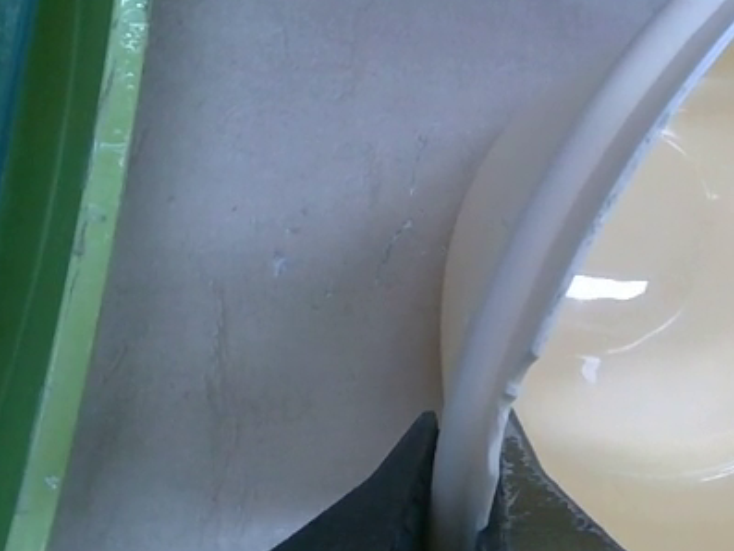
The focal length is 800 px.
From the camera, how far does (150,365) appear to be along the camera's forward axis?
0.28m

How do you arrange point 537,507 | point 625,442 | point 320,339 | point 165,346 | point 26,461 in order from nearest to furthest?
point 537,507, point 26,461, point 625,442, point 165,346, point 320,339

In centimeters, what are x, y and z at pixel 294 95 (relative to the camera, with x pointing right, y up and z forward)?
(-2.5, 6.7, 30.7)

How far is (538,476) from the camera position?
103mm

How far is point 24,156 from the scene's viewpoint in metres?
0.20

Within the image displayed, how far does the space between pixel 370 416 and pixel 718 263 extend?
0.15 metres

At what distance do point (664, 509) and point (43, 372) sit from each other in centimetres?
15.8

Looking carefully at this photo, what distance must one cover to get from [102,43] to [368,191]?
0.13 metres

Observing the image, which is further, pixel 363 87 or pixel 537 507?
pixel 363 87

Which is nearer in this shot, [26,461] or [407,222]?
[26,461]

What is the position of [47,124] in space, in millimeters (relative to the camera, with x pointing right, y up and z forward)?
(-73, 35, 202)

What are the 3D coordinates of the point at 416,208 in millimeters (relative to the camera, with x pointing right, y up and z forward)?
(22, 27, 327)

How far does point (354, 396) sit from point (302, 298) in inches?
1.70

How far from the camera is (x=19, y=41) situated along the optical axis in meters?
0.18

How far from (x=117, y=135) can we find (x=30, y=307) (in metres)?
0.04

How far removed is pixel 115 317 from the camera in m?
0.28

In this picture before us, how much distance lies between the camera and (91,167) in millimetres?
201

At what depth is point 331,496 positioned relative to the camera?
1.012 feet

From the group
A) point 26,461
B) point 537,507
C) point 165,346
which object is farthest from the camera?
point 165,346

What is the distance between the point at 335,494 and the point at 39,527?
0.437 feet

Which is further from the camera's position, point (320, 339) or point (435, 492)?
point (320, 339)

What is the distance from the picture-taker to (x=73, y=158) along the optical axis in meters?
0.20

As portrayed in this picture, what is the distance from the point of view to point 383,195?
0.32 meters
